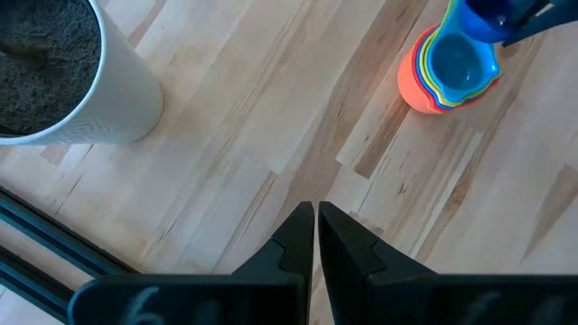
- L/R of the plant pot at (69,78) w.r.t. gripper: left
- the plant pot at (69,78) ahead of fingertips along the approach axis: 13.2 cm
